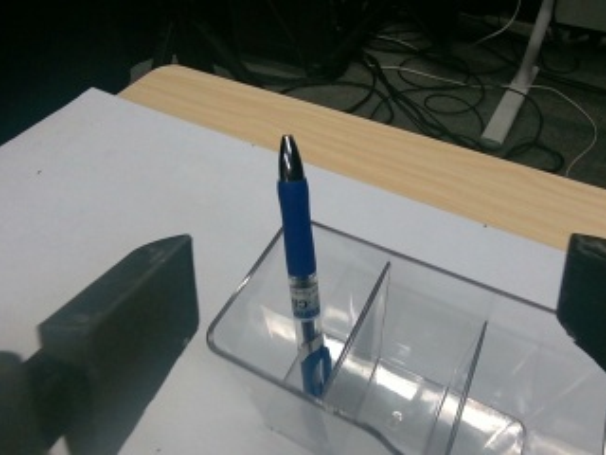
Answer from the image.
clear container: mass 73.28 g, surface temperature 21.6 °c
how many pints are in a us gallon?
8 pints
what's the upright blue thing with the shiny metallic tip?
a pen
From the camera, how far is the spot at pixel 548,150, in inches? Leave out the unit.
48.3
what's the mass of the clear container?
the clear container has a mass of 73.28 g.
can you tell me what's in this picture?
a blue pen stands in a clear plastic divided container on a white surface, with dark gripper jaws at the sides and a tangle of cables on the floor behind.
the holder at 411,380 or the spot at pixel 247,36 nearer to camera
holder at 411,380
Where along the depth axis is the spot at pixel 343,29, counting from the camera, in inches? Leave out the unit.
60.1
Is distance camera to the spot at pixel 409,143 smaller than 20in?
yes
